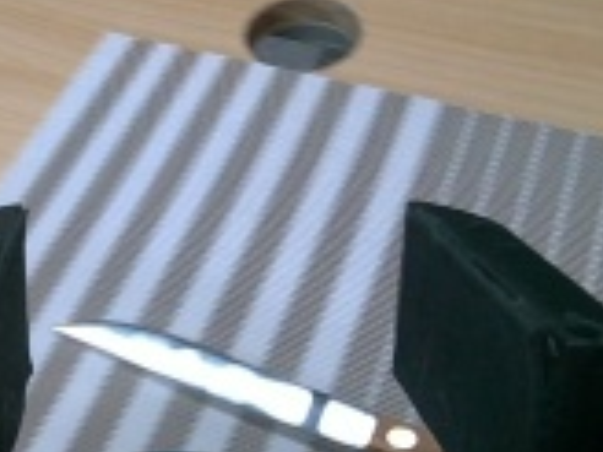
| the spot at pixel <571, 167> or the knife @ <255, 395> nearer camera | the knife @ <255, 395> |
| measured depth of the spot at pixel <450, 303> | 4in |
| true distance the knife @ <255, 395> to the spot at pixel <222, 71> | 6in |
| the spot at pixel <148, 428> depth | 10in |
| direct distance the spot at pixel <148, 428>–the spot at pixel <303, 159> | 5in |
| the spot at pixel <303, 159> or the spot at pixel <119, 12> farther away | the spot at pixel <119, 12> |
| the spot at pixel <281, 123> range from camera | 13in |
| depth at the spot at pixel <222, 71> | 13in |
